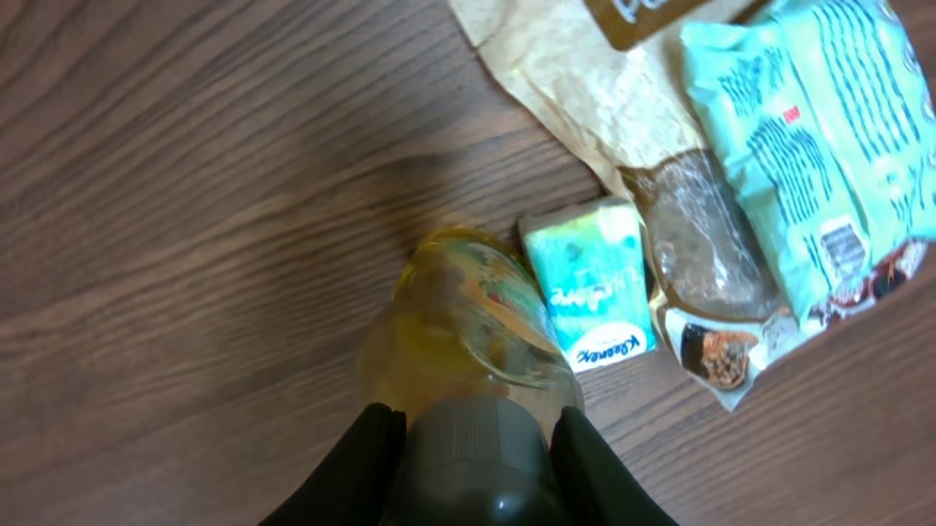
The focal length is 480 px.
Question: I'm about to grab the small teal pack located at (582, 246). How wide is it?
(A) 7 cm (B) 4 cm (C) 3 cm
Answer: B

